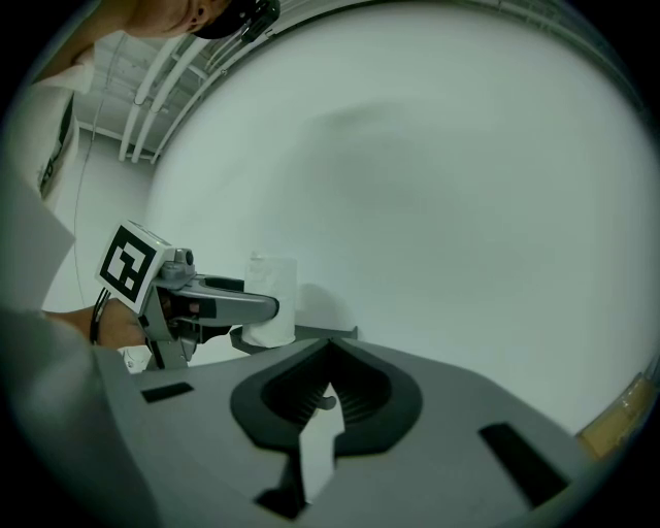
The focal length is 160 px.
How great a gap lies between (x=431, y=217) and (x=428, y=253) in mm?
49

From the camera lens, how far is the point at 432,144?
0.593 ft

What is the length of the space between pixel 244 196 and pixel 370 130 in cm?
28.8

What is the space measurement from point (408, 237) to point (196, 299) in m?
0.248

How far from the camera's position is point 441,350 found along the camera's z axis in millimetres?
170

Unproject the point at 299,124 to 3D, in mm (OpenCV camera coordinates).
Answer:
(-67, -297, 269)

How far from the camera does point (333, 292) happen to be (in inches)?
8.88

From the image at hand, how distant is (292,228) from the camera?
0.258 metres

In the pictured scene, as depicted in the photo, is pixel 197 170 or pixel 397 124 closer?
pixel 397 124

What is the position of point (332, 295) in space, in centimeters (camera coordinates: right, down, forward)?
(0.3, 5.0, 22.6)

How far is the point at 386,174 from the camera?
0.677ft

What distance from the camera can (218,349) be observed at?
33.4 cm

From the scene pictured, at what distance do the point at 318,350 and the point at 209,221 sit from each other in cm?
45.3

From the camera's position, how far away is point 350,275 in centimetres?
21.9

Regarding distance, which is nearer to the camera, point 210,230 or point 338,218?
point 338,218

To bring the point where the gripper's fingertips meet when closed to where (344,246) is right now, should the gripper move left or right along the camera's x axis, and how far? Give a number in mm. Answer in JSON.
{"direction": "right", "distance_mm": 28}

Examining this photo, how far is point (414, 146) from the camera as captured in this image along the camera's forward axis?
0.191m

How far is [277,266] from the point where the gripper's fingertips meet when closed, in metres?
0.091

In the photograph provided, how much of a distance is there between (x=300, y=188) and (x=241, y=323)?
228 millimetres

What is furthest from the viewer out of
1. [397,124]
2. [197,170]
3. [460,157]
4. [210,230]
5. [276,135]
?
[197,170]

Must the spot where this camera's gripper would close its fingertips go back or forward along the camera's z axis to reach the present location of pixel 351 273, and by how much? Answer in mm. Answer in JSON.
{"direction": "forward", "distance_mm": 112}

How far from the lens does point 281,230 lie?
26.6 cm

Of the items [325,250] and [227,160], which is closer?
[325,250]

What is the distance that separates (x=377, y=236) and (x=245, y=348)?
0.736 ft

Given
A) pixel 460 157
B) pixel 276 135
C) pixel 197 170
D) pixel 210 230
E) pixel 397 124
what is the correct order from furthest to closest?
pixel 197 170 > pixel 210 230 > pixel 276 135 > pixel 397 124 > pixel 460 157

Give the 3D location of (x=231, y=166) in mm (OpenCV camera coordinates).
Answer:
(-268, -257, 342)

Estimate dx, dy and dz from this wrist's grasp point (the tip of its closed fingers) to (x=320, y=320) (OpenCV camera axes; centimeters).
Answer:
(-0.9, 3.7, 12.4)
